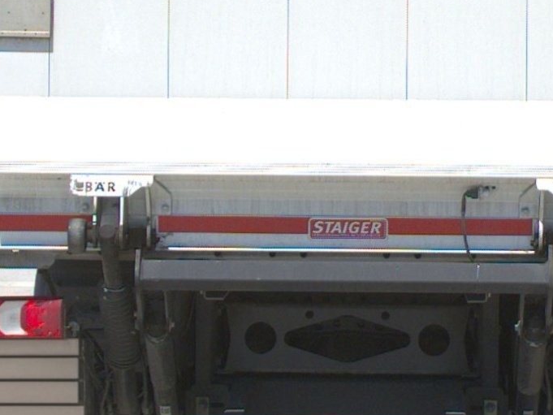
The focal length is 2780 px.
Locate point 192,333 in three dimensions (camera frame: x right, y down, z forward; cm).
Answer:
(-31, 46, 1024)

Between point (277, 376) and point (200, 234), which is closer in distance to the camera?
point (200, 234)

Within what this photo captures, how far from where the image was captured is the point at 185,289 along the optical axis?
34.2ft

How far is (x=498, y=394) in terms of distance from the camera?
8.42 meters

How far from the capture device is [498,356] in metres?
8.39

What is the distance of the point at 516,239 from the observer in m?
7.94

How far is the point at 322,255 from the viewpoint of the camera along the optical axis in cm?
820

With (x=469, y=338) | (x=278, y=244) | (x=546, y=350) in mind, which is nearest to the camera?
(x=278, y=244)

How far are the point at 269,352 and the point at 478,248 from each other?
3.22 ft

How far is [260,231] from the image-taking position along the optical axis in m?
8.23

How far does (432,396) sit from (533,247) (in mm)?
862

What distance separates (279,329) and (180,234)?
60cm

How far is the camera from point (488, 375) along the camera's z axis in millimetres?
8671

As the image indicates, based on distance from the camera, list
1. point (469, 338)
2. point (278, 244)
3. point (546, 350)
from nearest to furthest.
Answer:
point (278, 244) → point (469, 338) → point (546, 350)

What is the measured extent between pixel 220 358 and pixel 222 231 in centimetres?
58

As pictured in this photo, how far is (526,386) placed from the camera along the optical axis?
8.68 meters

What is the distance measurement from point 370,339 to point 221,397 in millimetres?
640

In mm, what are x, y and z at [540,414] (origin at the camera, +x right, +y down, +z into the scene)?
(792, 618, 8365)

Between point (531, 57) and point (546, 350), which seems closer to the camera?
point (531, 57)

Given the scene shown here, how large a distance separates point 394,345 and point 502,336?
55 cm

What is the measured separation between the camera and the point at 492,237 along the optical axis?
799 centimetres

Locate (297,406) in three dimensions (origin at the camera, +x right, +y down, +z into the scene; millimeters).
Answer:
(67, 610, 8616)
